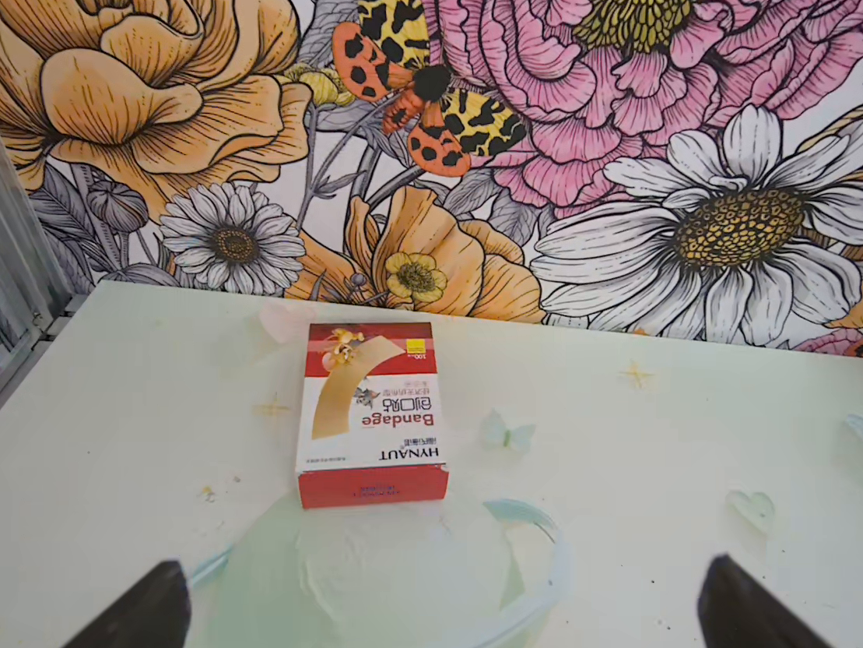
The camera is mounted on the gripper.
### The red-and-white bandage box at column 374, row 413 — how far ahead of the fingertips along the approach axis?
0.242 metres

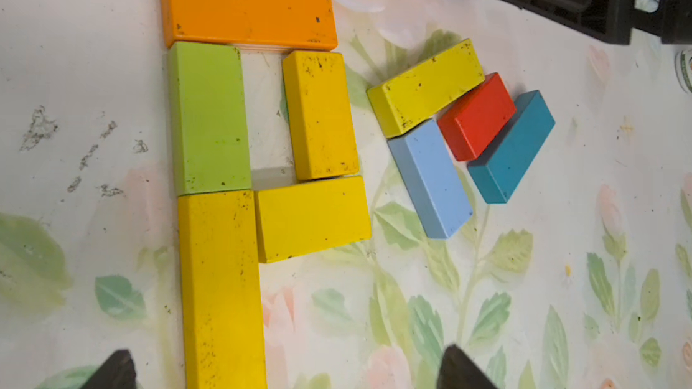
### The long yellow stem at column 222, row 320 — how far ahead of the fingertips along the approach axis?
0.055 metres

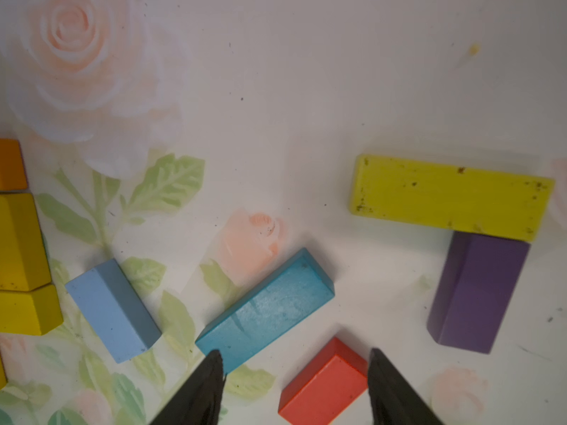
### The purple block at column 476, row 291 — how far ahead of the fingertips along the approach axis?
0.035 metres

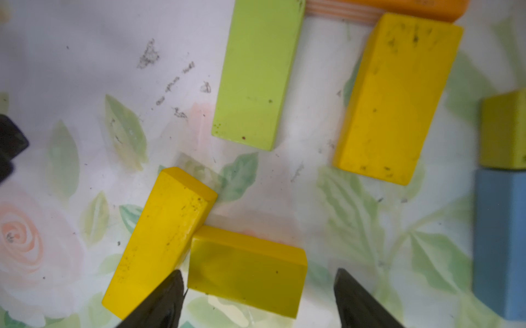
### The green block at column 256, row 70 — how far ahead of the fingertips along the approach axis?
0.027 metres

